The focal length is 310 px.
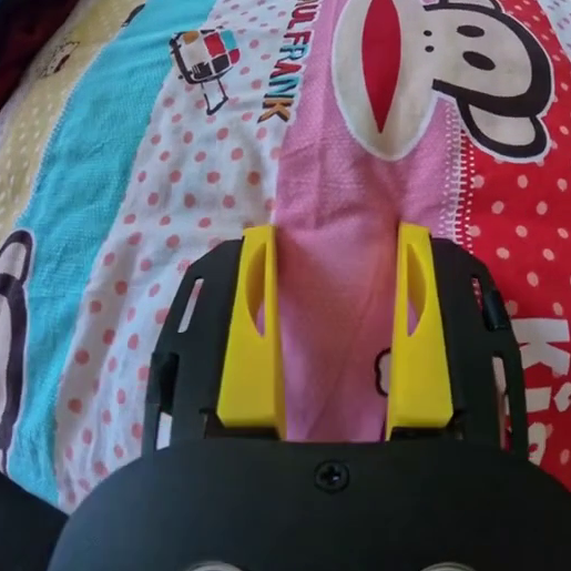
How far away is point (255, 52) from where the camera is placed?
0.583 ft

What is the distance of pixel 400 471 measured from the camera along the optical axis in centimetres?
4.8

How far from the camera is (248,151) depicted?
160 mm

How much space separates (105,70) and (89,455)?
0.935ft

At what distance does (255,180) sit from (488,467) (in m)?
0.152

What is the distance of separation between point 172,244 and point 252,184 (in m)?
0.053

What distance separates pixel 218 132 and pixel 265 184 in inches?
1.99

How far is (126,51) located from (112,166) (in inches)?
5.14

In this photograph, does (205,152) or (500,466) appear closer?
(500,466)

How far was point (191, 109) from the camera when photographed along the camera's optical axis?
7.04 inches

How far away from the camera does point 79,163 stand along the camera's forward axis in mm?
189

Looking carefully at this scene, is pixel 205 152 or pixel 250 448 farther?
pixel 205 152

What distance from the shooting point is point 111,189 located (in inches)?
7.01

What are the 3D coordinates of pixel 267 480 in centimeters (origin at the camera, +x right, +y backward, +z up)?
(-0.4, -5.0, -3.5)

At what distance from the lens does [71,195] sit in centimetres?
18.4

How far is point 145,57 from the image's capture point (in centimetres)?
20.1

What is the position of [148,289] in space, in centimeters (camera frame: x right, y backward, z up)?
(-7.4, -16.0, -0.4)

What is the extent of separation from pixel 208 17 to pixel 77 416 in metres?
0.309

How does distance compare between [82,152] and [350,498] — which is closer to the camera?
[350,498]

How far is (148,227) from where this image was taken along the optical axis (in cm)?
16.7

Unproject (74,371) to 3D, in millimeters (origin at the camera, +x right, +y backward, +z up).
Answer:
(-121, -157, -53)
